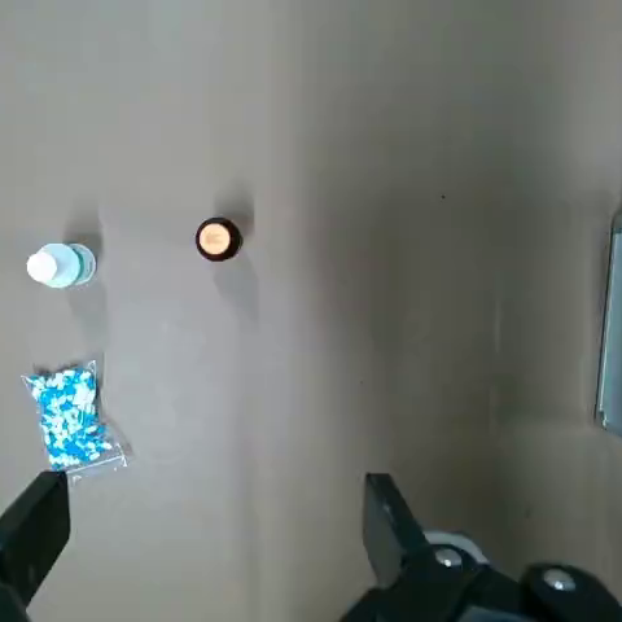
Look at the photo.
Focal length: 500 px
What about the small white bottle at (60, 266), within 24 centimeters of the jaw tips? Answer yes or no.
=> no
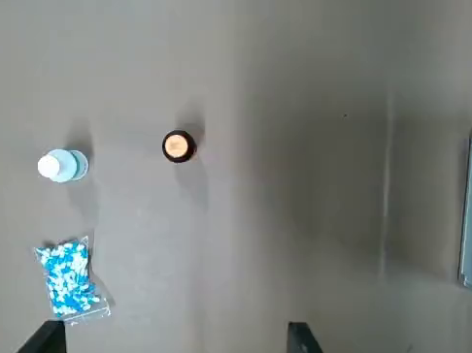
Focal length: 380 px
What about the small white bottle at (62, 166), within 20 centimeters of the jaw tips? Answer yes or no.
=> no
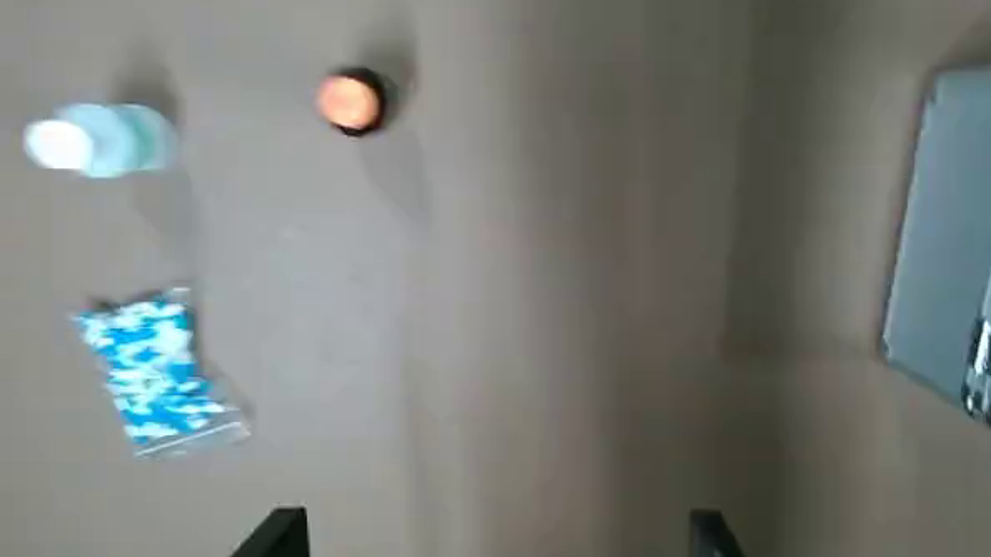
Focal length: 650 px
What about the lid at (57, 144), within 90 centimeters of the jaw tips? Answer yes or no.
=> yes
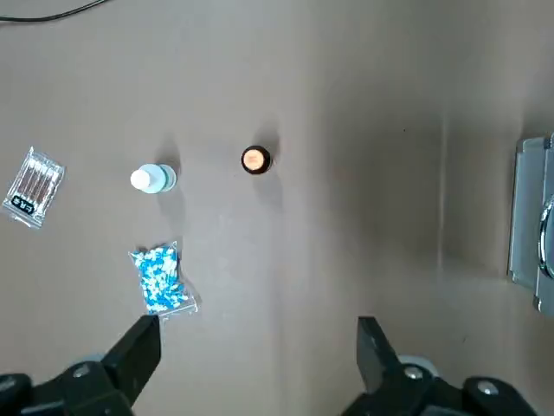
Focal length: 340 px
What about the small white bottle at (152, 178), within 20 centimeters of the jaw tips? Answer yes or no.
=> no
